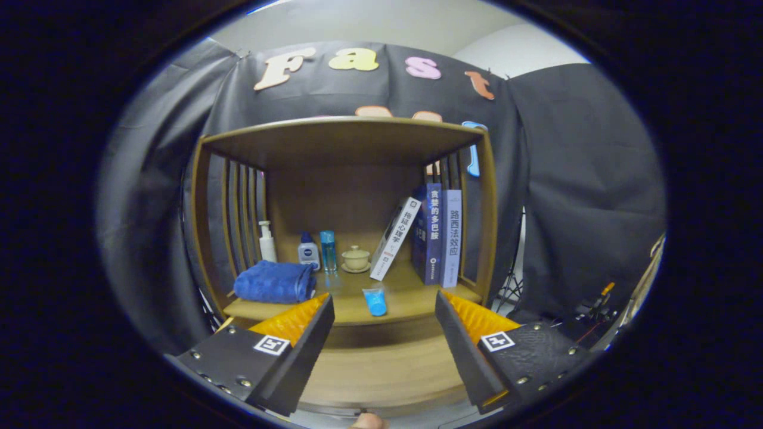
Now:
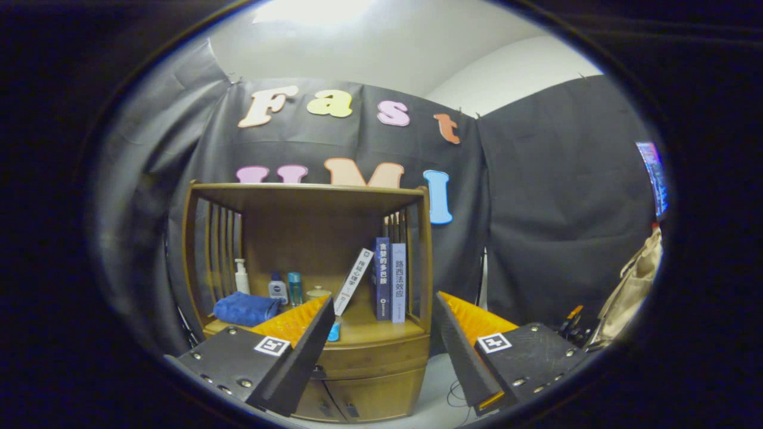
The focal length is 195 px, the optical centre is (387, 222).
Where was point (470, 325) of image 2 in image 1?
on the gripper
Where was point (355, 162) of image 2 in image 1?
[389, 110]
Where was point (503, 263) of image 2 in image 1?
[542, 226]
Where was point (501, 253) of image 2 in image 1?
[540, 215]
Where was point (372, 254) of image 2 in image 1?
[420, 203]
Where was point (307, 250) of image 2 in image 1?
[338, 207]
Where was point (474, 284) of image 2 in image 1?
[513, 246]
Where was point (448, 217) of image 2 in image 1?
hidden
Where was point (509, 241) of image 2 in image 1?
[551, 203]
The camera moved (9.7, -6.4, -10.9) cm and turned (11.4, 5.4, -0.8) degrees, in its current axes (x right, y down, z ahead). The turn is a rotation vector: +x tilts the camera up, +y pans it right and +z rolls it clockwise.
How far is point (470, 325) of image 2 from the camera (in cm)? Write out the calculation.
Match in image 1: it moves with the camera, so can't triangulate
Depth ≈ 9.0 cm
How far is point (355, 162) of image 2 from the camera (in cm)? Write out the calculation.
Match in image 1: (389, 110)
Lens distortion: too large to triangulate
Depth ≈ 90.6 cm
